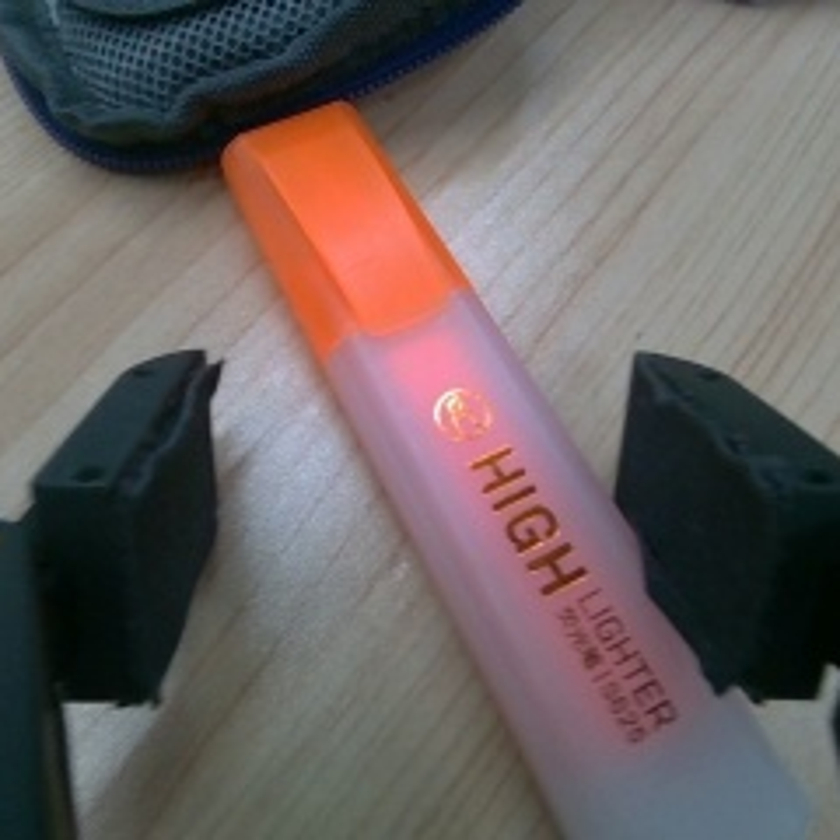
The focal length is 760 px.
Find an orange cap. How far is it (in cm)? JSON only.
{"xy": [369, 271], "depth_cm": 10.7}
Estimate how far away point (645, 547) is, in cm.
9.3
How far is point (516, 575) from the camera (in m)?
0.092
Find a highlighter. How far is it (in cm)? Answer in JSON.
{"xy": [645, 750], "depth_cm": 8.4}
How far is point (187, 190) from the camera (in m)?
0.128
